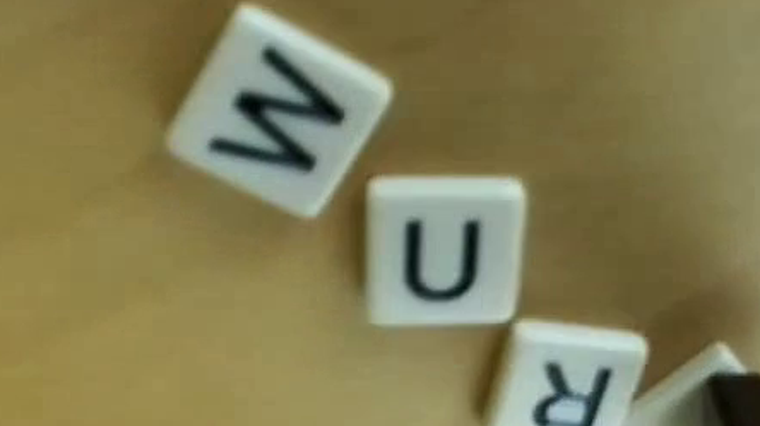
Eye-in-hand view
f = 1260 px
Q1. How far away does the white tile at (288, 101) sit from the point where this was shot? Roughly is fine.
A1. 13 centimeters from the camera.

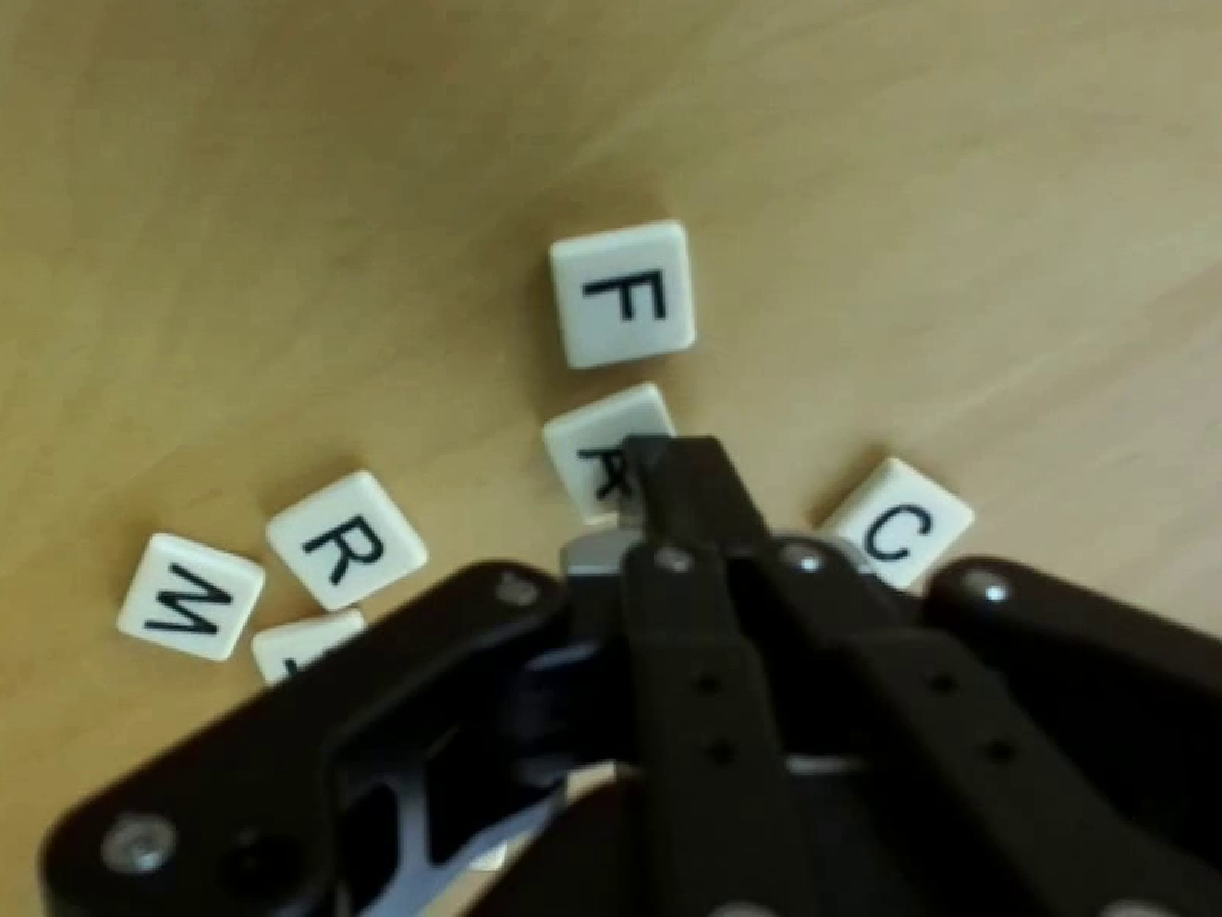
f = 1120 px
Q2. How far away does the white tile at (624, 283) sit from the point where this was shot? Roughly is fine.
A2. 15 centimeters from the camera.

